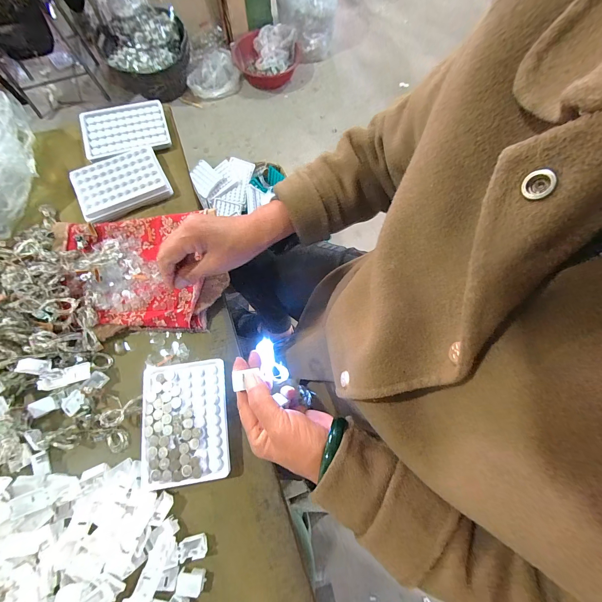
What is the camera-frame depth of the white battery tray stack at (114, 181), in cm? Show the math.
Opposite edges: (77, 201), (163, 170)
True span across the line of sight ≈ 14.0 cm
Span in the image = √((163 - 77)² + (201 - 170)²) = 91 px
Focal length ≈ 270 px
Depth = focal length × true span / span in the image = 270 × 14.0 / 91 = 41.5 cm
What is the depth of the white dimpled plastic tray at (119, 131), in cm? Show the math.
Opposite edges: (82, 138), (167, 122)
True span across the line of sight ≈ 14.1 cm
Span in the image = √((167 - 82)² + (138 - 122)²) = 86 px
Depth = focal length × true span / span in the image = 270 × 14.1 / 86 = 44.3 cm
